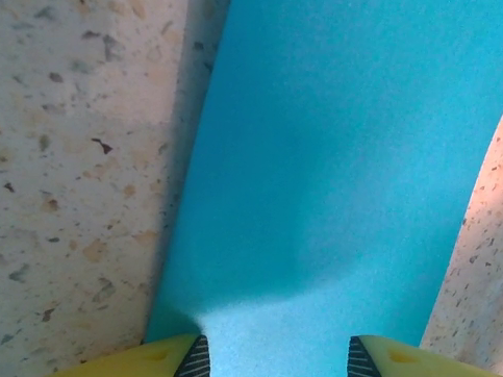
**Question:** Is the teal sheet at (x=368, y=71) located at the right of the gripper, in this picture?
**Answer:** yes

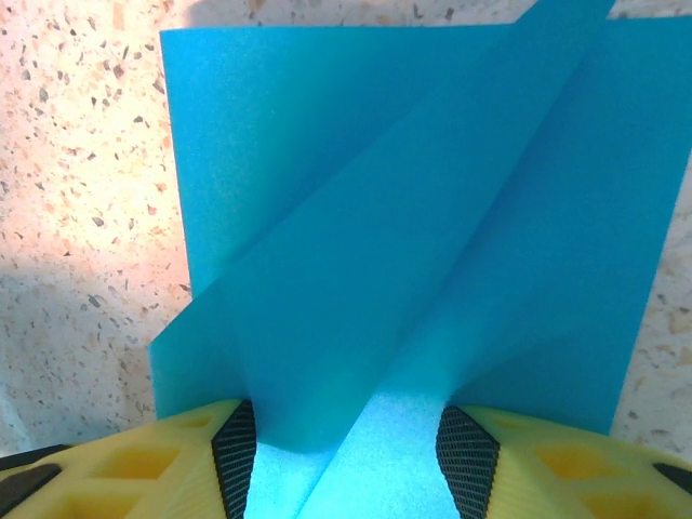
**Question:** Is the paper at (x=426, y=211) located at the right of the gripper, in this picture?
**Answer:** yes

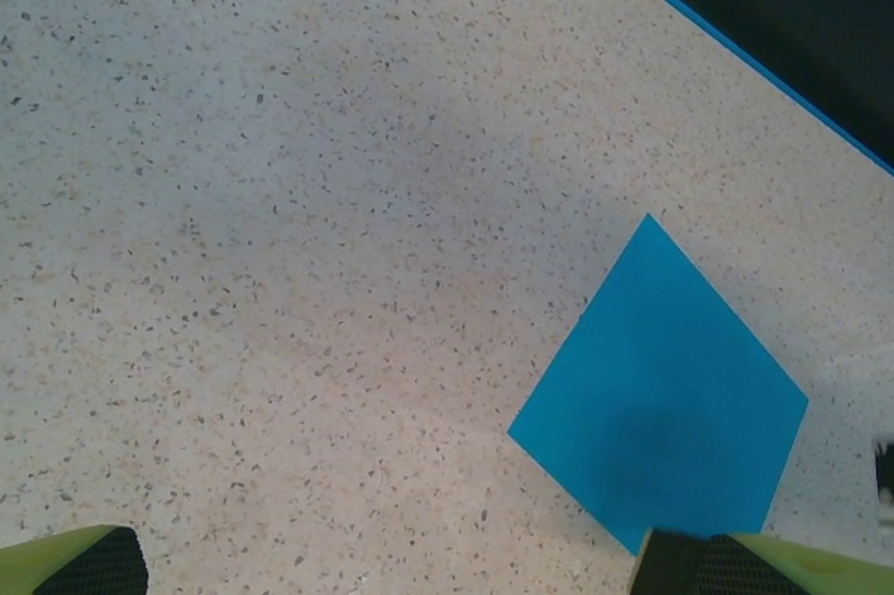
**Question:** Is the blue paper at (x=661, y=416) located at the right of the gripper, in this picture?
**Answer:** yes

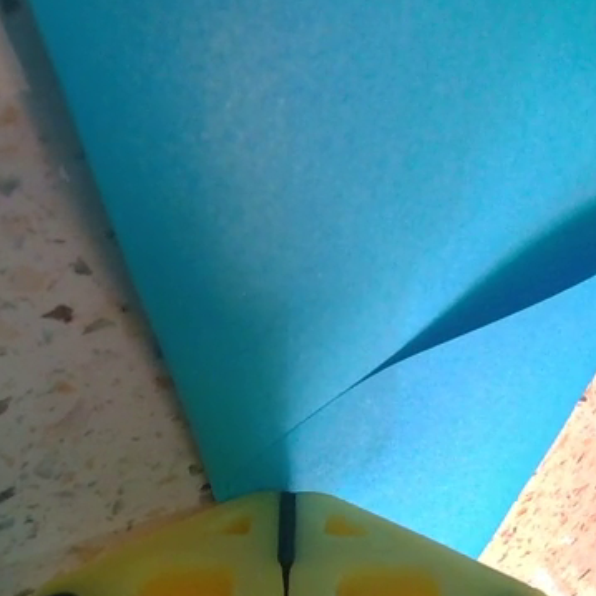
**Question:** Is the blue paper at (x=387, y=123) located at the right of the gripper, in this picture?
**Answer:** yes

